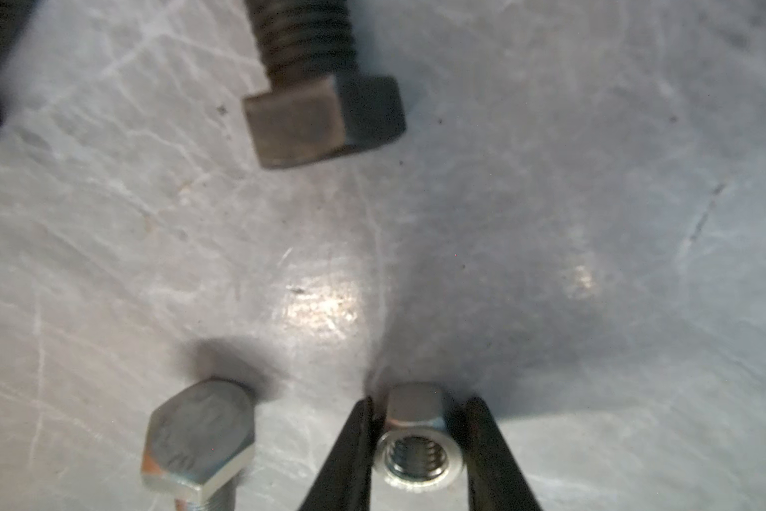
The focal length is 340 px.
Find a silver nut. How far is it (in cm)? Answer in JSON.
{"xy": [419, 456], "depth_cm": 8.8}
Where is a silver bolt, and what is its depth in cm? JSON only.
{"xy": [199, 442], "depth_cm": 8.3}
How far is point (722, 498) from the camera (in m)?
0.10
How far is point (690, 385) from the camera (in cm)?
8.7
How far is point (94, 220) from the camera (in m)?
0.08
